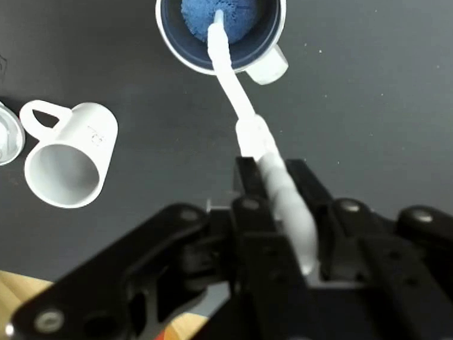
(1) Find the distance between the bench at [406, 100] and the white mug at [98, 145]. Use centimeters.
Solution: 38.4 centimeters
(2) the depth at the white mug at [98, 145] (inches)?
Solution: 19.1 inches
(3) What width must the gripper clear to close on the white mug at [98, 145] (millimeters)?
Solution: 88 millimeters
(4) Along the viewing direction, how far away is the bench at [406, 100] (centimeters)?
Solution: 55.1 centimeters
